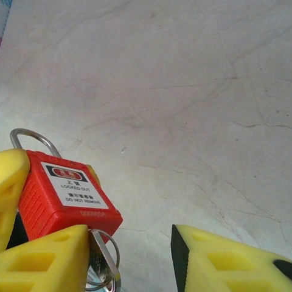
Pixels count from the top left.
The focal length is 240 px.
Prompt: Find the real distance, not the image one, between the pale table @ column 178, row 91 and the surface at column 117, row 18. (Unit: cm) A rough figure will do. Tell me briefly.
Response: Estimated: 17 cm.

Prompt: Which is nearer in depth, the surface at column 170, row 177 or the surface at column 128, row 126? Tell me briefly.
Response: The surface at column 170, row 177 is closest.

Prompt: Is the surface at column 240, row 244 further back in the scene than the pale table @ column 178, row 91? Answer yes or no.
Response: no

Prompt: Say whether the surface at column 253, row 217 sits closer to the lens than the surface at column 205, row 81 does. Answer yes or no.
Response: yes

